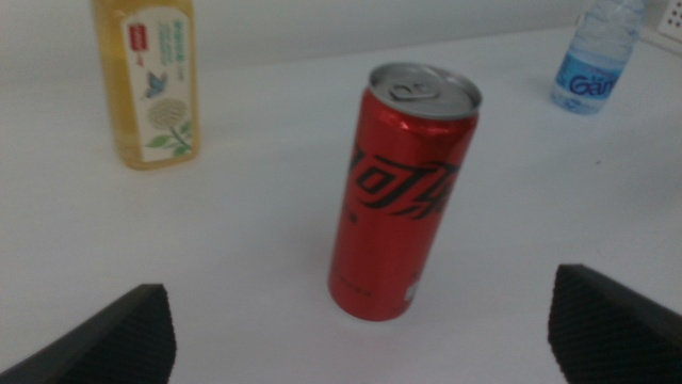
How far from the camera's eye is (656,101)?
1.974ft

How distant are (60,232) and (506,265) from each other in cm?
31.1

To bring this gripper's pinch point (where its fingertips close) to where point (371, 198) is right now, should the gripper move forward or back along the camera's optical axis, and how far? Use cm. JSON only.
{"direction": "forward", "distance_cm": 11.9}

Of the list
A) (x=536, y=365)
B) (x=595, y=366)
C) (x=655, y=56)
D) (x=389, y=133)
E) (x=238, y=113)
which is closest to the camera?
(x=595, y=366)

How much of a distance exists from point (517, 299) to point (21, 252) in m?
0.326

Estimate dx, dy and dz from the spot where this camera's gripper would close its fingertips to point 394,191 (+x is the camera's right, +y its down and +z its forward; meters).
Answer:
(0.019, -0.030, 0.111)

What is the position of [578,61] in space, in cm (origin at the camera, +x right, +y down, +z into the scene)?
(25.3, -14.5, 52.9)

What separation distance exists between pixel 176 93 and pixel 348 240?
7.21 inches

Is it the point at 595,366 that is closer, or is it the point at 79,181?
the point at 595,366

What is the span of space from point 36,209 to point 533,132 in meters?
0.452

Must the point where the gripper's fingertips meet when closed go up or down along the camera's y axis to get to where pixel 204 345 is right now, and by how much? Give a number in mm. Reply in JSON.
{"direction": "down", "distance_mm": 57}

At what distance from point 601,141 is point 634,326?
480 mm

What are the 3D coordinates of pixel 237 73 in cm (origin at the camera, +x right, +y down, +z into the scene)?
(-12.3, -13.7, 54.4)

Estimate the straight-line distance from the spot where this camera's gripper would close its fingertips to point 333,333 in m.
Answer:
0.184

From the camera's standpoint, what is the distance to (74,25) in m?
0.479

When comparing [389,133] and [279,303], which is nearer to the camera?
[389,133]

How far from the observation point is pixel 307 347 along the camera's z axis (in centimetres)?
28.4

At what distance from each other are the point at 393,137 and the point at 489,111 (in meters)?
0.357

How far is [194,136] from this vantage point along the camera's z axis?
0.390 meters

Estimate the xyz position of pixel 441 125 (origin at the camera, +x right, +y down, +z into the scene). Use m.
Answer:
(0.041, -0.030, 0.209)

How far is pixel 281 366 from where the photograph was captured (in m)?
0.272

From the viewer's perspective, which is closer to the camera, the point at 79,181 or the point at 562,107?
the point at 79,181

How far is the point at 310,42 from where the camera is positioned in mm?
641

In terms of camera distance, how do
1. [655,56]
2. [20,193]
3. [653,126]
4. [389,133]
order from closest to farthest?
[389,133]
[20,193]
[653,126]
[655,56]

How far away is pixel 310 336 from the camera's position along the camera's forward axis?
0.949 ft

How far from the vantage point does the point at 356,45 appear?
2.249 feet

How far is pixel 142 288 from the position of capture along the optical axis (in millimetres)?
110
